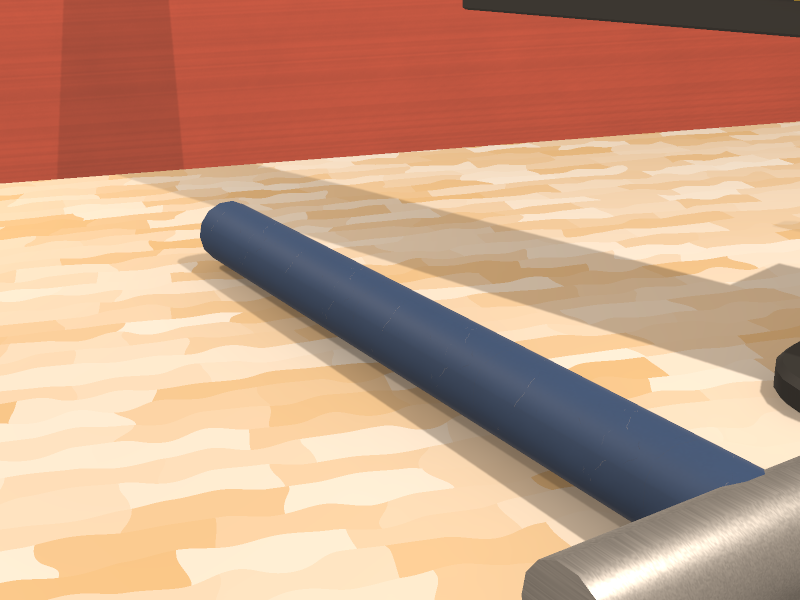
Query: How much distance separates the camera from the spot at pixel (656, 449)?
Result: 252 millimetres from the camera.
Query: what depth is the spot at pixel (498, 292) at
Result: Its depth is about 422 millimetres.
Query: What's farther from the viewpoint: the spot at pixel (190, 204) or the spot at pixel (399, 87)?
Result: It would be the spot at pixel (399, 87).
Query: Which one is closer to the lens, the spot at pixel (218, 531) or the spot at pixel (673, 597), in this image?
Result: Closer: the spot at pixel (673, 597)
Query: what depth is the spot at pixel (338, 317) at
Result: It's roughly 361 millimetres from the lens.
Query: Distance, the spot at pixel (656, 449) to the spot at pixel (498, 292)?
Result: Best guess: 174 millimetres.
